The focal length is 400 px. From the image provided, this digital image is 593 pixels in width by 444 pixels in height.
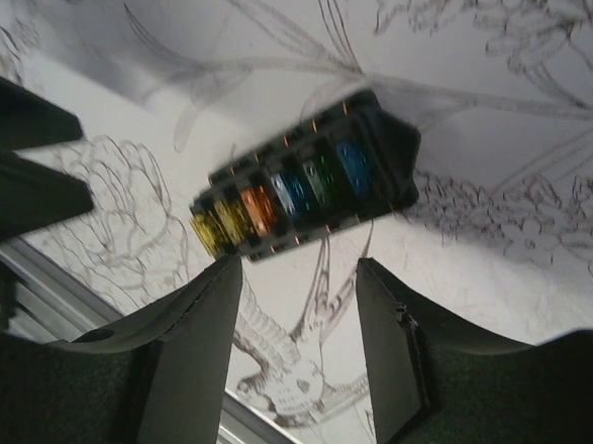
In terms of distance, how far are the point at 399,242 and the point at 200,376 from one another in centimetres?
11.3

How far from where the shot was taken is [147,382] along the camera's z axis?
2.46 inches

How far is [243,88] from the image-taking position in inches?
7.47

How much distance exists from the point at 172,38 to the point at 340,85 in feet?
0.308

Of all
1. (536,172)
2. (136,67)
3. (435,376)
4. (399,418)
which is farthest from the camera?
(136,67)

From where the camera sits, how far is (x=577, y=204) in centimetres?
14.3

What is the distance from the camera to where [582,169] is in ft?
0.455

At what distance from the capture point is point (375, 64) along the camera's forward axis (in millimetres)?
159

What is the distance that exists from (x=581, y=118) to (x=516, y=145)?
0.021 m

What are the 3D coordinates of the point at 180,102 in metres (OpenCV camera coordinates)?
(-0.061, -0.063, 0.209)

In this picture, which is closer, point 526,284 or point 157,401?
point 157,401

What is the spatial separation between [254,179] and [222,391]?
0.272 feet

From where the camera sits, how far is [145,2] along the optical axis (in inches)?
7.86

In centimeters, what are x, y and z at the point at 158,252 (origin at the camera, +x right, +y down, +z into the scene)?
(-8.8, 1.9, 25.3)

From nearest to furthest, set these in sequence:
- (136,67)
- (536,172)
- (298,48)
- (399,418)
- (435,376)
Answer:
(435,376)
(399,418)
(536,172)
(298,48)
(136,67)

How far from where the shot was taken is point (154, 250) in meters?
0.253

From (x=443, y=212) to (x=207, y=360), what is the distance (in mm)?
114

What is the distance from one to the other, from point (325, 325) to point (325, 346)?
0.044 feet

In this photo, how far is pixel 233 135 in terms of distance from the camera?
200 millimetres

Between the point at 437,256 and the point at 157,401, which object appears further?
the point at 437,256

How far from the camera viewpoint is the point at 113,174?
0.249 m

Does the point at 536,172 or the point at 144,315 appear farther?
the point at 536,172

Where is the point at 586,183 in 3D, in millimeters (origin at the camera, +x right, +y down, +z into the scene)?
(104, -14, 139)
